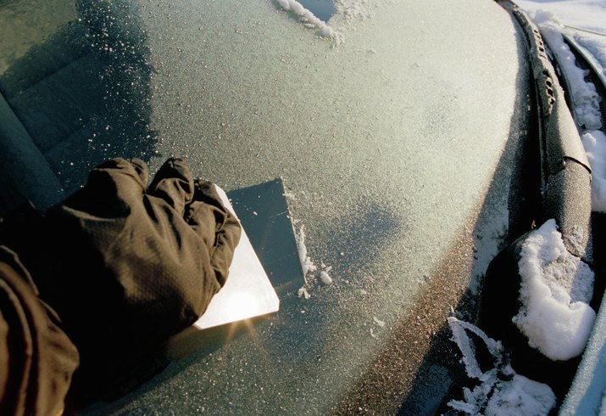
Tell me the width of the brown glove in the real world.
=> 4.7 inches
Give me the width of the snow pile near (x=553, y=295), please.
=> 2.5 inches
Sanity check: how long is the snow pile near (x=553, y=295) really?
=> 4.7 inches
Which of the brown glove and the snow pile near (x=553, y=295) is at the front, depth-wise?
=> the brown glove
